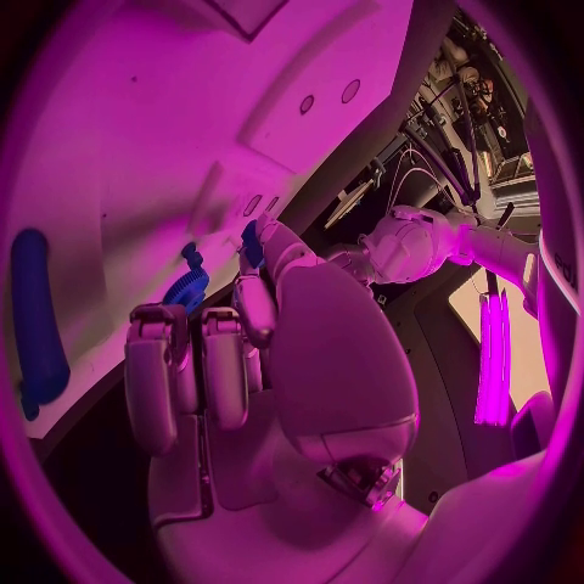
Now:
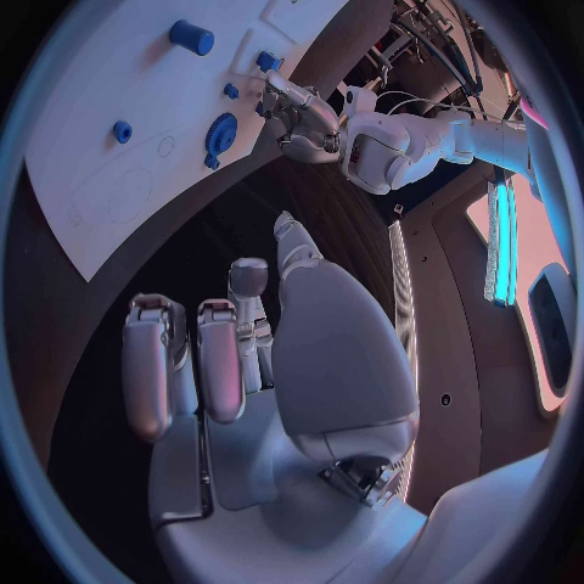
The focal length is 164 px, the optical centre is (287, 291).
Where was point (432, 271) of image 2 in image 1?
[416, 365]
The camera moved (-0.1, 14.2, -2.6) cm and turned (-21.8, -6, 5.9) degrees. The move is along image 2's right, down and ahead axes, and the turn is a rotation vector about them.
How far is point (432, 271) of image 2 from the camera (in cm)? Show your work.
Match in image 1: (416, 365)
Lens distortion: too large to triangulate
Depth ≈ 150.6 cm
